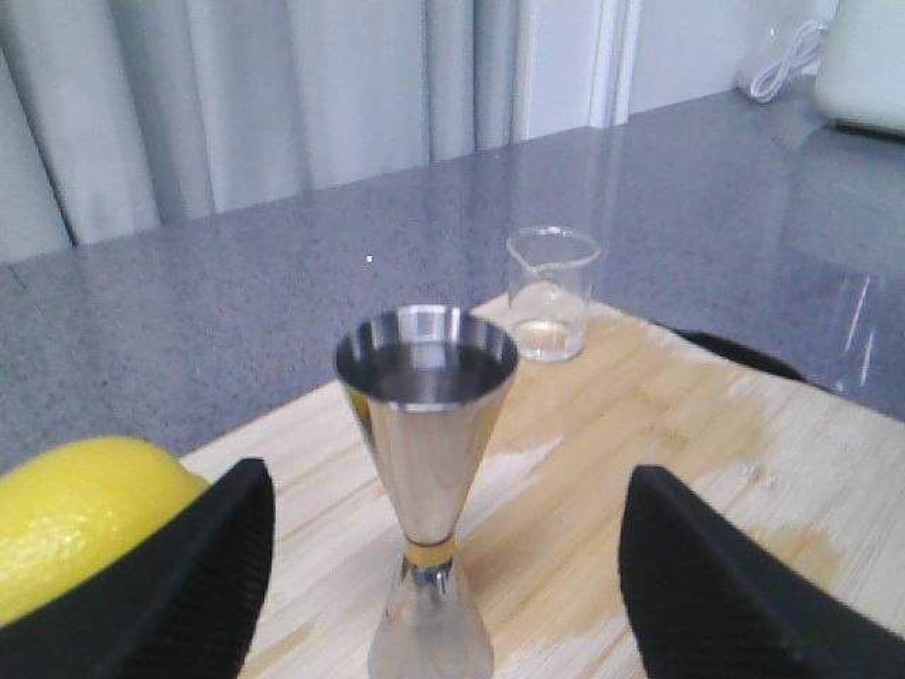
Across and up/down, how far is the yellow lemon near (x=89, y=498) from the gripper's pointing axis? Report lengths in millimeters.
left: 103, down: 50
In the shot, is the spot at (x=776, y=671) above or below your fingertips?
below
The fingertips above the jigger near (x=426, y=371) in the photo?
no
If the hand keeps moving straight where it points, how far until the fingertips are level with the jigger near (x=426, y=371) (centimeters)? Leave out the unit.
8
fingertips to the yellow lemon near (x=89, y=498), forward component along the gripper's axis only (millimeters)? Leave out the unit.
75
